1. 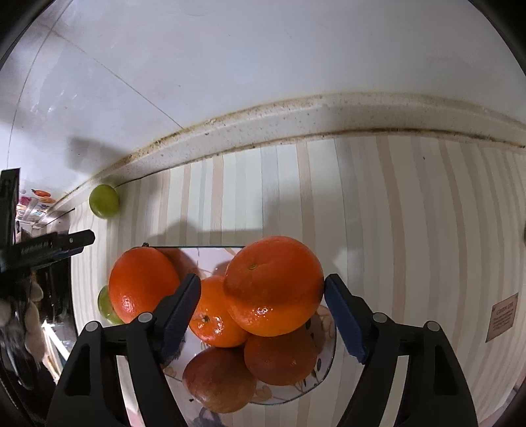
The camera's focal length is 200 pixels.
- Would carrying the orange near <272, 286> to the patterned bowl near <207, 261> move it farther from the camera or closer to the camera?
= farther
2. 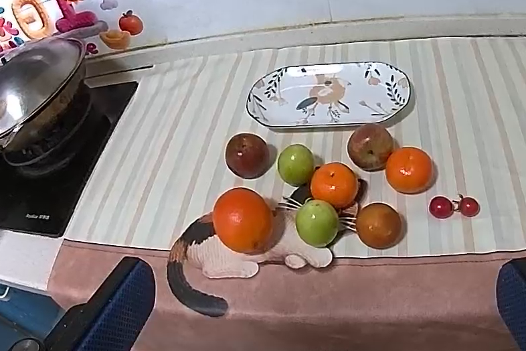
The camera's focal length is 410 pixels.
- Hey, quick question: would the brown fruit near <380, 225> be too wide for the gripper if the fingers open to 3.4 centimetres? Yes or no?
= Yes
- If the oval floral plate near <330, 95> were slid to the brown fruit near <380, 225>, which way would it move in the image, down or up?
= down
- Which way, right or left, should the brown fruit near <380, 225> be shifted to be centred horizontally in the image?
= left
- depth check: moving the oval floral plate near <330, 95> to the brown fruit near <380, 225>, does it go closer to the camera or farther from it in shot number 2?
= closer
